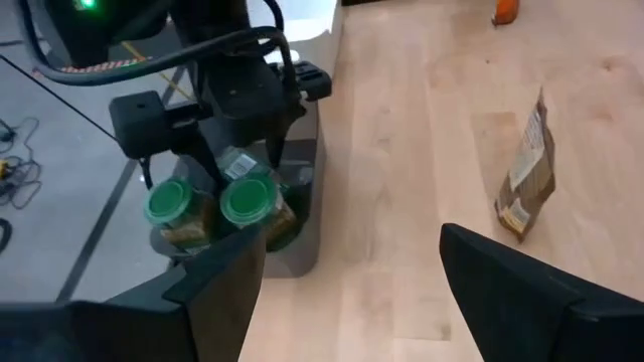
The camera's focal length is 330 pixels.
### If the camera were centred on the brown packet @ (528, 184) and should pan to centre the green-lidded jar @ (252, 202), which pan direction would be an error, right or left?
right

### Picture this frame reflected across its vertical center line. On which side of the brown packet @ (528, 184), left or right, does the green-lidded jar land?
right

